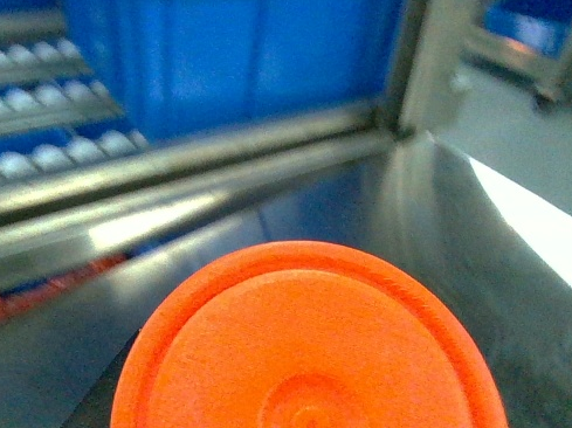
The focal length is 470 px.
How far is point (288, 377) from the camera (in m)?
0.062
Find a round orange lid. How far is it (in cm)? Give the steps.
Pixel: (300, 378)
Endpoints: (121, 377), (490, 377)
Apparent size = 490 - 121 = 369 px
True size ~ 5.0 cm
Depth = focal length * true size / apparent size = 470 * 5.0 / 369 = 6.4 cm
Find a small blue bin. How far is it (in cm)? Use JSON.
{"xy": [198, 50], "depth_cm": 47.6}
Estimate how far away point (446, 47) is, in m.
0.507
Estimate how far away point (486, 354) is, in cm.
36.1
